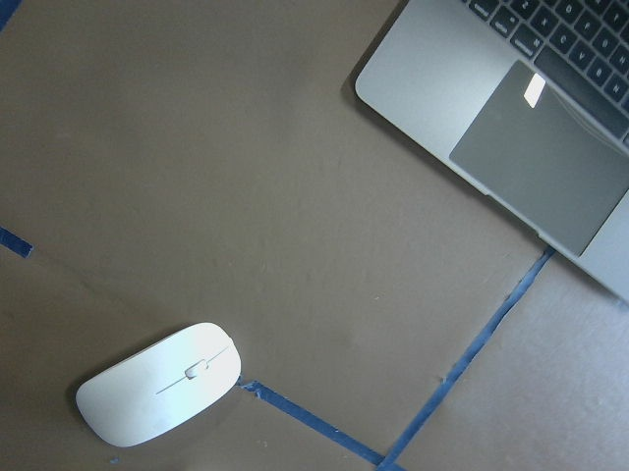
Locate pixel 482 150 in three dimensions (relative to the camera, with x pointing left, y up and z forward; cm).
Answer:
(-12.1, 6.4, 33.1)

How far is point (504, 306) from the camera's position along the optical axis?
1.172ft

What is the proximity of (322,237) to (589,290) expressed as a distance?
0.223m

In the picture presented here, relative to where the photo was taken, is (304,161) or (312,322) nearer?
(304,161)

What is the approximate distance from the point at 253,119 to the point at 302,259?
0.336 ft

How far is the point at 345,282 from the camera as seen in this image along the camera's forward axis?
0.335m

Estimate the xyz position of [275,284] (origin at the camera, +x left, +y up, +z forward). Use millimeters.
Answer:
(28, -33, 327)

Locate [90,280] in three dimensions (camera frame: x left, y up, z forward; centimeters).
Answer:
(15.0, -2.8, 30.7)

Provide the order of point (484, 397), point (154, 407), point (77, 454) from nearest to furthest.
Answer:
point (154, 407) → point (77, 454) → point (484, 397)

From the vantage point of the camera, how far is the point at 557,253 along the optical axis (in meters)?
0.356

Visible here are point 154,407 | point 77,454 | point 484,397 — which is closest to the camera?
point 154,407

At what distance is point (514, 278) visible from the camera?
0.355 m

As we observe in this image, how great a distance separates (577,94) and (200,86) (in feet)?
0.882

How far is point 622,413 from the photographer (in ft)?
1.286

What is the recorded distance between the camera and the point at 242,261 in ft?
1.052

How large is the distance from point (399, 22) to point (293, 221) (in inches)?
6.01

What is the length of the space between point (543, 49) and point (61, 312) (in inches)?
15.00

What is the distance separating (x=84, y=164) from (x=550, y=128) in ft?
1.071

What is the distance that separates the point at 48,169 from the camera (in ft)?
0.956

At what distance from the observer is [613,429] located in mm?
393

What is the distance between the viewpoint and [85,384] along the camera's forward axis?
0.302 meters

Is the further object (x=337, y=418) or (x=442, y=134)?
(x=337, y=418)

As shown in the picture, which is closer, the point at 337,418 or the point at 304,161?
the point at 304,161
